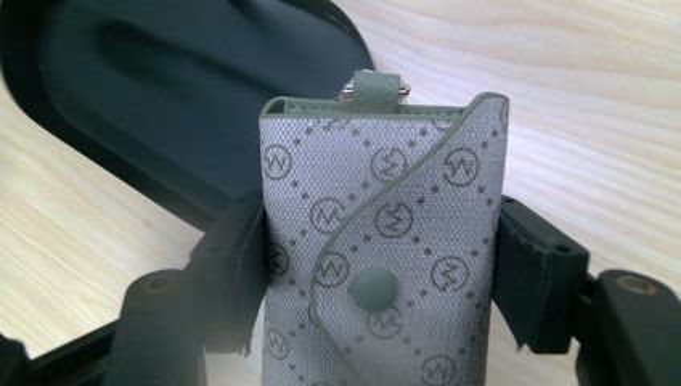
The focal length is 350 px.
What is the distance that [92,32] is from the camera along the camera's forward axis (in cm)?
26.0

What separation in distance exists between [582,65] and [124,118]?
294 millimetres

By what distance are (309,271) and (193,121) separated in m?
0.197

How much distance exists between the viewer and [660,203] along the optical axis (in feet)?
0.570

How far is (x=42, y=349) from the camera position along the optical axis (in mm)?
275

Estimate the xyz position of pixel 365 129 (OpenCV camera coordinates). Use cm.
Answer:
(0.5, -1.3, 7.2)

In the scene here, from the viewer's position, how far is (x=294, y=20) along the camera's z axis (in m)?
0.217

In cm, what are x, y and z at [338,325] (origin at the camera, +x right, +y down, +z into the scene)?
(0.0, 3.0, 7.9)

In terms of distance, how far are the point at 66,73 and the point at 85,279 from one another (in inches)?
6.26

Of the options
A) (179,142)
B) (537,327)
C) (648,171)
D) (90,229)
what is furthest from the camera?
(90,229)

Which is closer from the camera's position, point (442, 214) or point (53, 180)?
point (442, 214)

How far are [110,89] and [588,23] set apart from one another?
0.310m

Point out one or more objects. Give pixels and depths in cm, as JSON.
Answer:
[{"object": "grey patterned pouch", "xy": [386, 234], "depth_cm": 7.5}]

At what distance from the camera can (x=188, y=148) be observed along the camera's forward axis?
0.240m

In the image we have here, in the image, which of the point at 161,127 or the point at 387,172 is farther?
the point at 161,127

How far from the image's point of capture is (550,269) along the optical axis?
66 mm

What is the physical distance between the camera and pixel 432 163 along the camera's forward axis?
0.071 meters

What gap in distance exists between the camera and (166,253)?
0.808 feet
